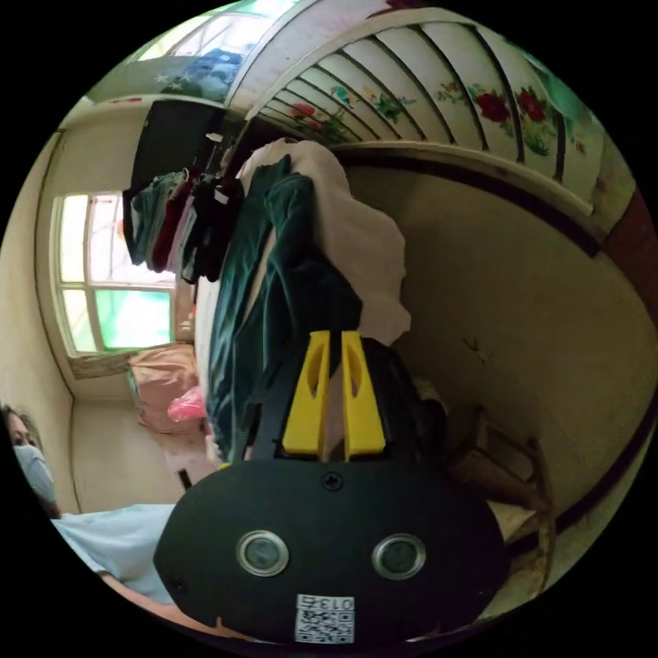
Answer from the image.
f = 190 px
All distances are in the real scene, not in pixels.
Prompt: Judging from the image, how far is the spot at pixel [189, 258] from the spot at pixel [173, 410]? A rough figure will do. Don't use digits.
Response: One hundred eighteen centimetres.

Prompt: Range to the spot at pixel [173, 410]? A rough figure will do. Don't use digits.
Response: One hundred five centimetres.

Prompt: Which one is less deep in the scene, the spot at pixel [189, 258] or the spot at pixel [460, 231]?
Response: The spot at pixel [189, 258].

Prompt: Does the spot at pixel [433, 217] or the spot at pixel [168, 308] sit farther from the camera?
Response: The spot at pixel [168, 308].

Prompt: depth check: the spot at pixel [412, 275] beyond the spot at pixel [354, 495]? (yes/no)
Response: Yes.

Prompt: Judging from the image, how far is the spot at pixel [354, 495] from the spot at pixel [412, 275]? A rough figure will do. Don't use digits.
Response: One hundred five centimetres.

